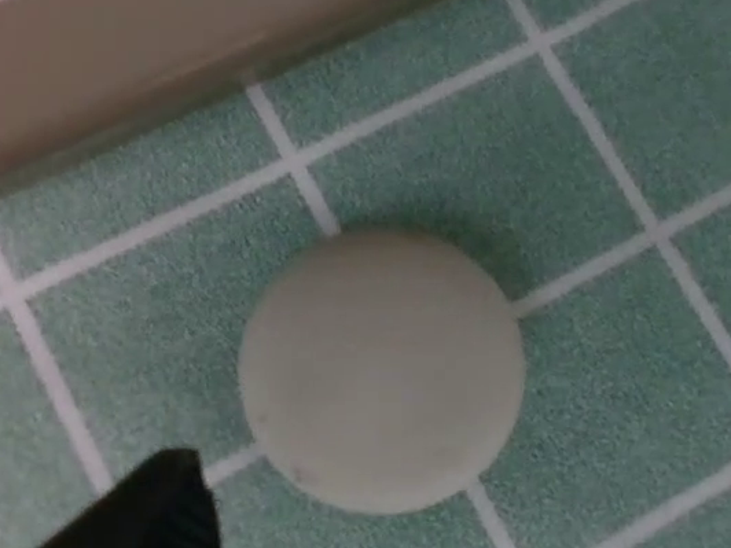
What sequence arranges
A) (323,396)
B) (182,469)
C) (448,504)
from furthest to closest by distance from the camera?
1. (448,504)
2. (323,396)
3. (182,469)

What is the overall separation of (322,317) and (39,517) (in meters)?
0.059

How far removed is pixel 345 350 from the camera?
17.1 cm

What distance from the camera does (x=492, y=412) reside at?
0.174m

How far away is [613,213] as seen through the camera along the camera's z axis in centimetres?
21.2

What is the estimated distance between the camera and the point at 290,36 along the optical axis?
12.5 centimetres

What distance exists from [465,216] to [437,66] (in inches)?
1.12

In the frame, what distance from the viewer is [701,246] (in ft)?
0.691

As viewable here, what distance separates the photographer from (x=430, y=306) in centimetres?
17.1

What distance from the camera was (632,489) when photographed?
0.199 metres

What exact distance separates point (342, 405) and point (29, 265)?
0.221 feet

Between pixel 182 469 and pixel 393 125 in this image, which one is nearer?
pixel 182 469

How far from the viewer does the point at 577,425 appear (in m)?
0.202

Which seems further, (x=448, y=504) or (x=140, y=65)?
(x=448, y=504)

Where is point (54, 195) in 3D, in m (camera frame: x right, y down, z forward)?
(-0.051, -0.013, 0.213)

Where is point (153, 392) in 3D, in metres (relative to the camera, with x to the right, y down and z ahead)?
(-0.033, 0.019, 0.204)

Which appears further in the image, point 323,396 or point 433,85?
point 433,85

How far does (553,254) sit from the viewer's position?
210 millimetres

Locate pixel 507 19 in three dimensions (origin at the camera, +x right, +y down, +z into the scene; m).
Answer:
(0.026, -0.046, 0.223)

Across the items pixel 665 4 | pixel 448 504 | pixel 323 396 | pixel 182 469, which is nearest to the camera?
pixel 182 469

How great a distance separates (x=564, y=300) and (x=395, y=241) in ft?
0.137

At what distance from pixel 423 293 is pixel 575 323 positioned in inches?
1.76

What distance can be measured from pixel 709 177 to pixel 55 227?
0.111 meters
